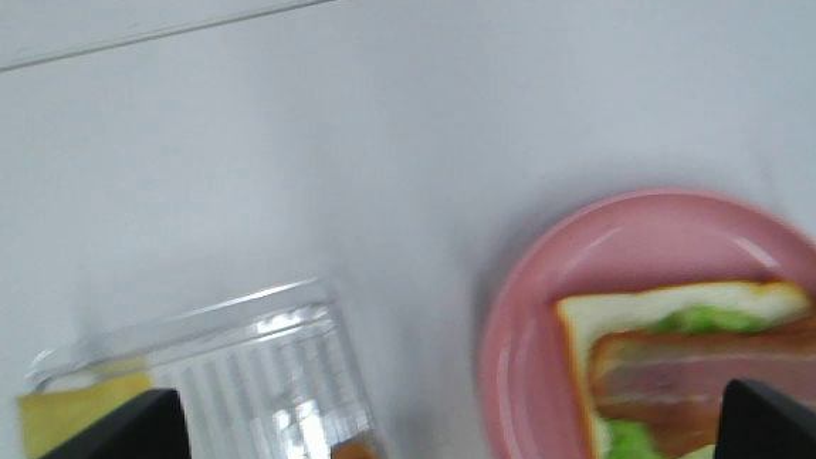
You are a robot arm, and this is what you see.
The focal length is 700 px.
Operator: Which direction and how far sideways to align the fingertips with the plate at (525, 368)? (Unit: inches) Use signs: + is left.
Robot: -1.6
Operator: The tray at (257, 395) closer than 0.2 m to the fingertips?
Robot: no
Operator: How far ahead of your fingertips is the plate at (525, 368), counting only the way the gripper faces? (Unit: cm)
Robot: 20.9
